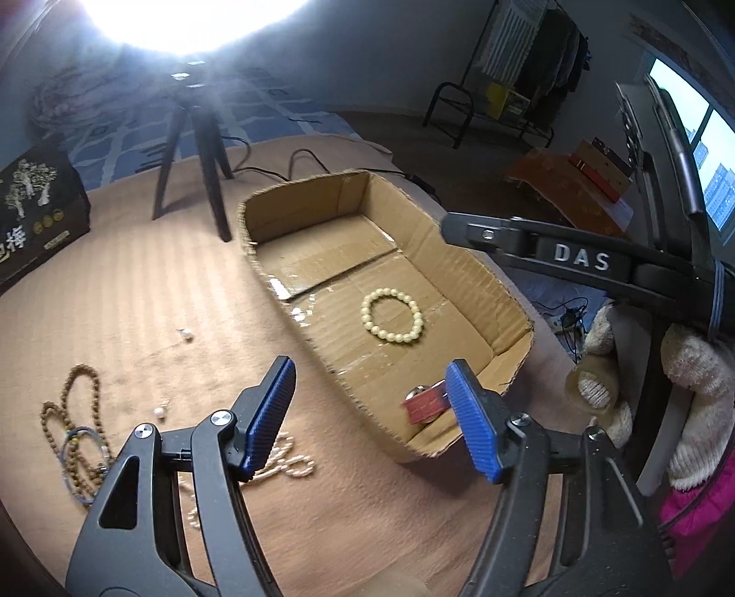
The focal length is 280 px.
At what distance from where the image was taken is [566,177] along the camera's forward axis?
3.631 ft

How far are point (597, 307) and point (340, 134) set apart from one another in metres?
1.233

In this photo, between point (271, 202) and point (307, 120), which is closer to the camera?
point (271, 202)

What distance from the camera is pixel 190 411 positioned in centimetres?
17.3

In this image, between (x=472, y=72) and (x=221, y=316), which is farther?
(x=472, y=72)

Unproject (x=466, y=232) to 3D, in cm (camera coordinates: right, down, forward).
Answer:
(5.3, -3.1, 14.3)

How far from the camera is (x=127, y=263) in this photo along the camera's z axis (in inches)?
9.01

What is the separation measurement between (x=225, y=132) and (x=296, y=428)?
1.854ft

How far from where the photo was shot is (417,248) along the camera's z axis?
30.7 centimetres

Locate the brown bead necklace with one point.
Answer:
(69, 413)

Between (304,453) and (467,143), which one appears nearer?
(304,453)

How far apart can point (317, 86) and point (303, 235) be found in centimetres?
151.4

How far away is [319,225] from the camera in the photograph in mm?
319

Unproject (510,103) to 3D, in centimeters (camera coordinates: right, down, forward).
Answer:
(101.0, -133.3, 151.1)

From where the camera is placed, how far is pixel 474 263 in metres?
0.263

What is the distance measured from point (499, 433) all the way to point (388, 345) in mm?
179

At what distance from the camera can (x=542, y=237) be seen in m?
0.090

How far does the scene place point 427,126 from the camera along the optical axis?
1.657m
